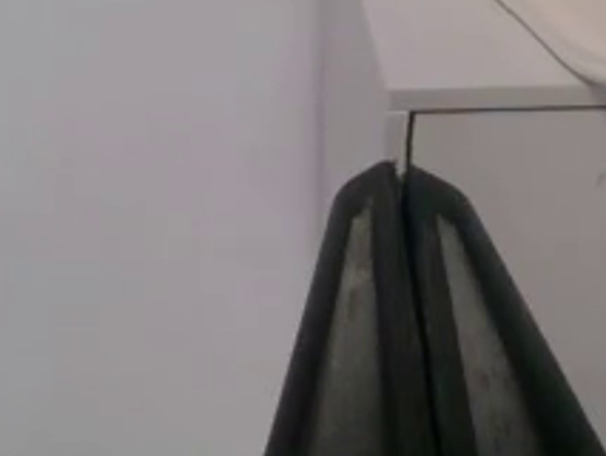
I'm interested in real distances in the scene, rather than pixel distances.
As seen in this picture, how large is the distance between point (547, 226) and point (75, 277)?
1.666 feet

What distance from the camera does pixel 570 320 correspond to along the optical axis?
48.3 centimetres

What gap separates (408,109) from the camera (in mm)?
394

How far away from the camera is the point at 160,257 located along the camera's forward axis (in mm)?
826

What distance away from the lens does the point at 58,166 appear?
764 millimetres

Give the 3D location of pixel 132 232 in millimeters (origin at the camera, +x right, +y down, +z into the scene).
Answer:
(-149, 4, 807)

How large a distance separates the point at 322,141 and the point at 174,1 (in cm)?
16.3

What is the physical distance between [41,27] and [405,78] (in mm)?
394

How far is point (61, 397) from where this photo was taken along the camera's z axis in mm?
921

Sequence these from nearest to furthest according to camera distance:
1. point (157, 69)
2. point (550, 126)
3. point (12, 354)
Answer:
1. point (550, 126)
2. point (157, 69)
3. point (12, 354)

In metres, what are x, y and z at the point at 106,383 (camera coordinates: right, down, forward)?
(-0.195, 0.153, 0.913)

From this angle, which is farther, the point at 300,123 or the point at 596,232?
the point at 300,123

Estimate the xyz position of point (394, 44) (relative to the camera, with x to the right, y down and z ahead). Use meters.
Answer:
(0.041, -0.083, 0.419)

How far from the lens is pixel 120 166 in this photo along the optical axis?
30.24 inches

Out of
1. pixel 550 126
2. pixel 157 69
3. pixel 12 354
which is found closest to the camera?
pixel 550 126

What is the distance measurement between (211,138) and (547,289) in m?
0.369

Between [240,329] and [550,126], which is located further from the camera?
[240,329]

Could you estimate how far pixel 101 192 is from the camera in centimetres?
78.2

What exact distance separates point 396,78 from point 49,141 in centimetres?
43.1

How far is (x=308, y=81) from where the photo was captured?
0.734 m

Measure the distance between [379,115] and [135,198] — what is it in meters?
0.418

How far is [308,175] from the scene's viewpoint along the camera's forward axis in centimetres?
78.7
